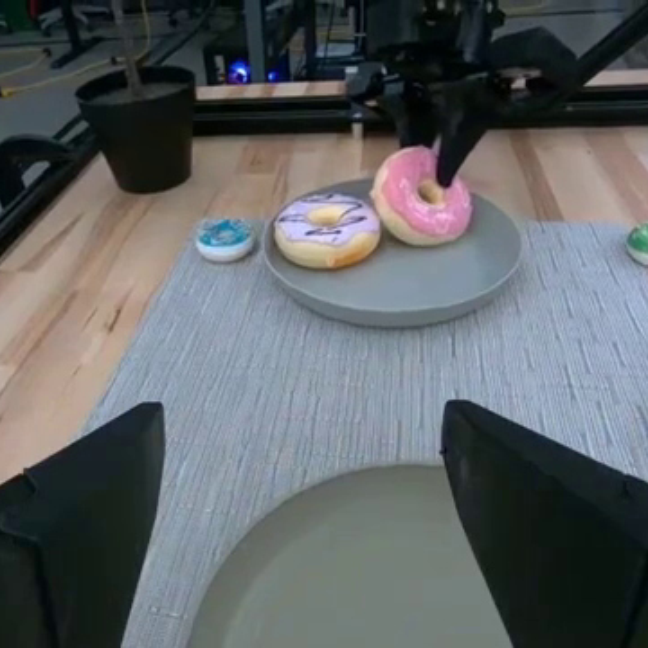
(1) fingertips to the pink donut at (x=423, y=209), forward component along the gripper's pointing direction only? (Unit: centimetres)
Solution: Approximately 36.1 centimeters.
(2) Is the target, the pink donut at (x=423, y=209), left or right of where the fingers are?
Solution: From what I can see, right.
(3) If we only count the gripper's forward direction, how far is the white-lilac donut at (x=328, y=227) from the fingertips? (Unit: centimetres)
Solution: Looks like 35.2 centimeters.
(4) I need to center on the white-lilac donut at (x=328, y=227). Shift left or right?
Solution: Right!
